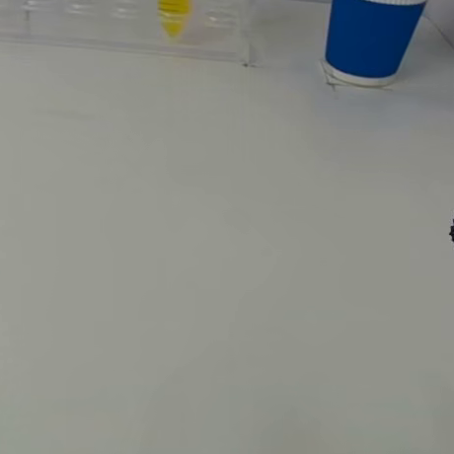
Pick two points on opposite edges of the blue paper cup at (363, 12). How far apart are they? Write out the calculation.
Physical span ≈ 6.3 cm
Endpoints: (330, 8), (417, 20)
Span in pixels = √((417 − 330)² + (20 − 8)²) = 88 px
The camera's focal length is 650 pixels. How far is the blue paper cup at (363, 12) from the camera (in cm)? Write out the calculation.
Distance = focal length × physical span ÷ span in pixels = 650 × 6.3 ÷ 88 = 46.5 cm
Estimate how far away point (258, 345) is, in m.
0.284
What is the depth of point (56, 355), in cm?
27.2
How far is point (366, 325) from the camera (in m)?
0.300
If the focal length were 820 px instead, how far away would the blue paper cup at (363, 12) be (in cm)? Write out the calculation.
Distance = focal length × physical span ÷ span in pixels = 820 × 6.3 ÷ 88 = 58.7 cm
